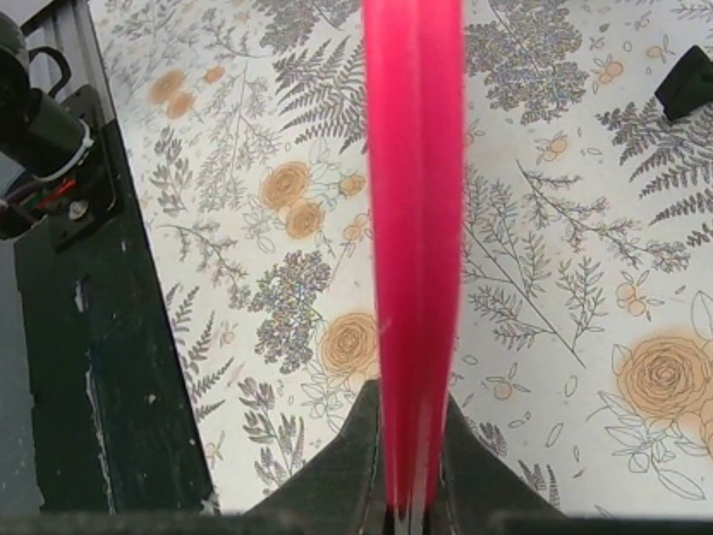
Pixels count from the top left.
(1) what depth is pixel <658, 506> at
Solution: 26.3 cm
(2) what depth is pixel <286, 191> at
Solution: 47.7 cm
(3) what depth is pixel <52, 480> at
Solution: 44.6 cm
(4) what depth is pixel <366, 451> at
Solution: 10.1 cm
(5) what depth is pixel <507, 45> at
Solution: 44.5 cm
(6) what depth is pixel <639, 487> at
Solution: 27.1 cm
